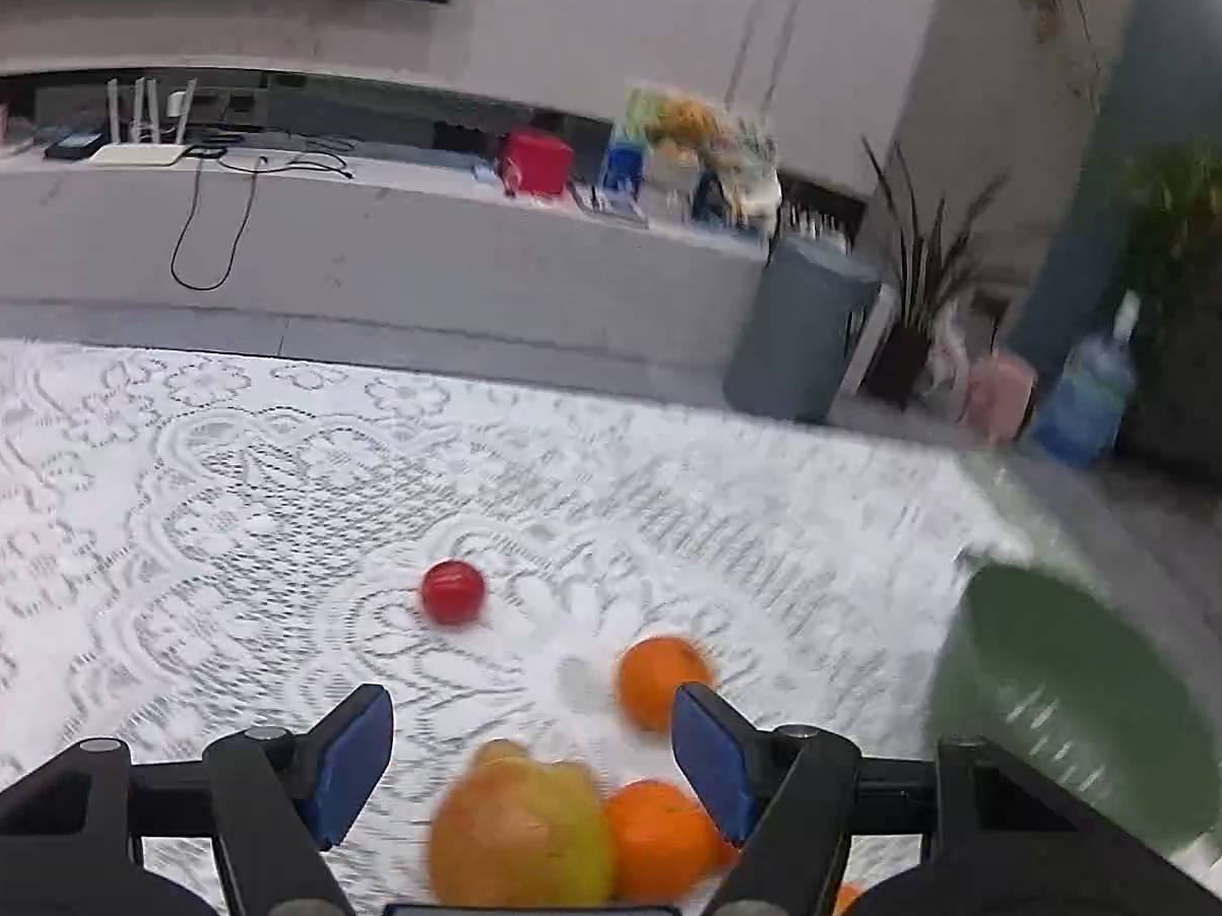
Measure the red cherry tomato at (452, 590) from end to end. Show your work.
Physical size ≈ 3.1 cm
Opposite edges: (452, 560), (452, 625)
Apparent size = 625 - 560 = 65 px
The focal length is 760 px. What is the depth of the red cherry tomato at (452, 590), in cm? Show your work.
Depth = focal length × physical size / apparent size = 760 × 3.1 / 65 = 36.2 cm
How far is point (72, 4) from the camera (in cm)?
118.2
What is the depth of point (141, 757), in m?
0.266
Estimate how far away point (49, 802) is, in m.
0.078
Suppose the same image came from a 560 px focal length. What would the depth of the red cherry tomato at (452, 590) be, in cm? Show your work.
Depth = focal length × physical size / apparent size = 560 × 3.1 / 65 = 26.7 cm
